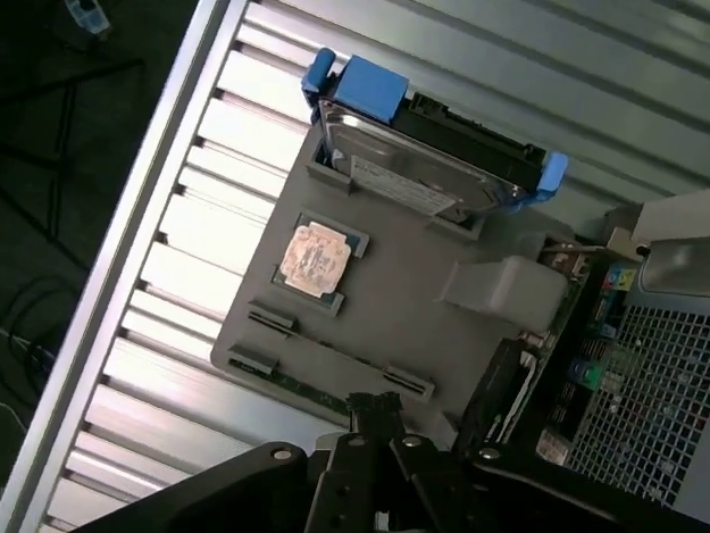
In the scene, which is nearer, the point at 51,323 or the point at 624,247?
the point at 624,247

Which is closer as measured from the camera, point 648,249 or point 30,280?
point 648,249

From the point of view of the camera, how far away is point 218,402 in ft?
1.124

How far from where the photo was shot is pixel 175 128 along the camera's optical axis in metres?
0.344

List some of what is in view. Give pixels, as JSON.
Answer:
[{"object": "small boxy black tip block", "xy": [375, 406]}]

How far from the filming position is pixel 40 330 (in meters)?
1.155

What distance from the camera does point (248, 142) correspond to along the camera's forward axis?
0.342 meters

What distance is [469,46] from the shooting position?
344mm

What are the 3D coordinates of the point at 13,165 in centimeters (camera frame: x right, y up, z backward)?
(-87.9, 26.0, -113.1)

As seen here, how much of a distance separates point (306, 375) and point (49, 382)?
0.201 metres

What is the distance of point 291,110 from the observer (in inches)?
13.45

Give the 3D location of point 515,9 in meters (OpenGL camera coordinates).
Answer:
(0.123, 0.198, -0.344)

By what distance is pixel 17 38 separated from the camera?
3.722ft

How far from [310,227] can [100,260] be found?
0.553 feet

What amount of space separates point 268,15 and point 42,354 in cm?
119.2

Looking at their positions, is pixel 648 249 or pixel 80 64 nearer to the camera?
pixel 648 249

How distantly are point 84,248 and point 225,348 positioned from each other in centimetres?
99.5

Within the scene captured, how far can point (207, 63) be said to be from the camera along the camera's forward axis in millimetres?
342
